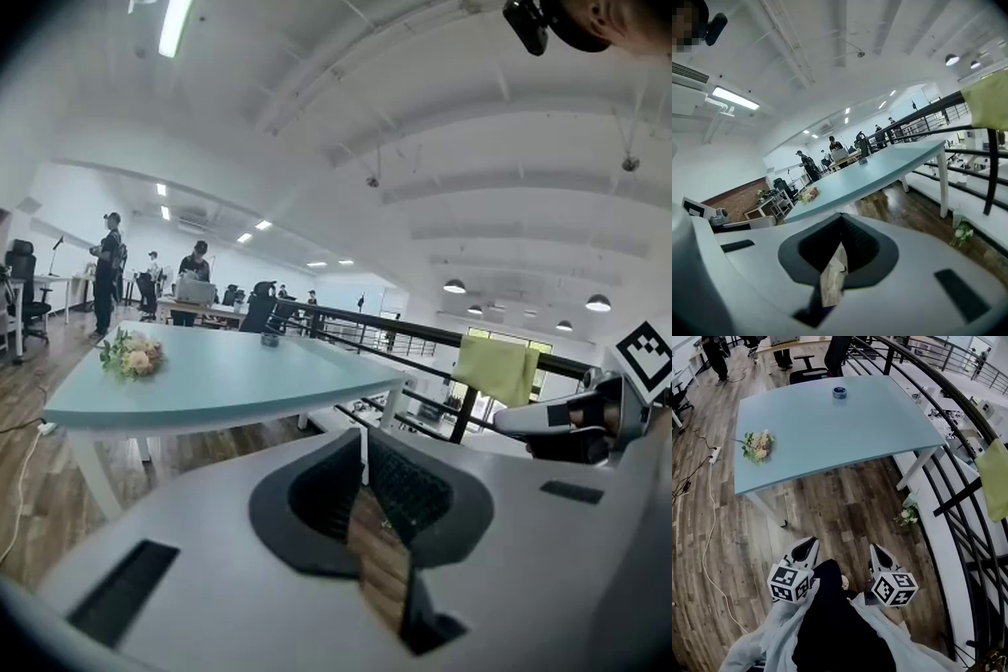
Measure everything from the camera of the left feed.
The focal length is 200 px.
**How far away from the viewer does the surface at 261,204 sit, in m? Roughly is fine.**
2.47 m.

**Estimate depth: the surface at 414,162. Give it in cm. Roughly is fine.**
242 cm.

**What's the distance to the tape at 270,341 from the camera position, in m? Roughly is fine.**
0.92 m.

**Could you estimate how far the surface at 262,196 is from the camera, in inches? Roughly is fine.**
96 in.

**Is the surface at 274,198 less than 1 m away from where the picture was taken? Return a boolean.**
False

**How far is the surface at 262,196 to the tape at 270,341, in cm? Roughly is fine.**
264 cm.

